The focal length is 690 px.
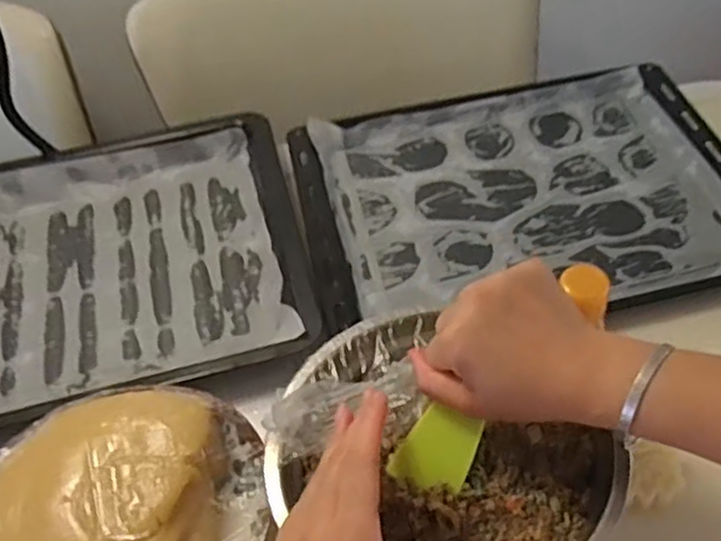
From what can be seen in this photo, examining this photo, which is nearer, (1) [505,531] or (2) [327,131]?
(1) [505,531]

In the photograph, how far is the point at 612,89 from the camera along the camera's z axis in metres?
0.744

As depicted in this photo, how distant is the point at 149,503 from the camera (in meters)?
0.419

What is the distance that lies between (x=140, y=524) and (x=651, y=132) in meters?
0.577

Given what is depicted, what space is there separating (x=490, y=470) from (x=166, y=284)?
1.112 feet

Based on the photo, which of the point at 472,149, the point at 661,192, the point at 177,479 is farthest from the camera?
the point at 472,149

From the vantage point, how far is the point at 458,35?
87.2 centimetres

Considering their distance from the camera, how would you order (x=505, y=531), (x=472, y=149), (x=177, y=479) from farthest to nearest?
(x=472, y=149) → (x=177, y=479) → (x=505, y=531)

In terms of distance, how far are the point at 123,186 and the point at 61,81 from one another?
0.540ft

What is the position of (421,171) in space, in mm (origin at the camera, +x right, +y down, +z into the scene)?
(63, -92, 684)

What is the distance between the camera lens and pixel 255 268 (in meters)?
0.621

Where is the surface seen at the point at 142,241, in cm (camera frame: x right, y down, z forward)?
(-18.8, -2.1, 66.2)

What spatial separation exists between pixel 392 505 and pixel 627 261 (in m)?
0.313

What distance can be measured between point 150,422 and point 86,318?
0.582 ft

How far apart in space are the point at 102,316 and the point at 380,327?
0.828 ft

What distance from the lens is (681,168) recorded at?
635 mm

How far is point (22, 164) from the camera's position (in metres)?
0.704

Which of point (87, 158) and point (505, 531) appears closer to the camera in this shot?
point (505, 531)

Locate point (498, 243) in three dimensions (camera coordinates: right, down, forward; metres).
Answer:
(0.124, -0.022, 0.607)

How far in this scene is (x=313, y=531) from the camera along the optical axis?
341 mm

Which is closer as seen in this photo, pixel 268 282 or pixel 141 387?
pixel 141 387

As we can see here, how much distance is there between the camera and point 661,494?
1.362 ft

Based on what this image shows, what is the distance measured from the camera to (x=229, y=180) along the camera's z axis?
0.709 metres
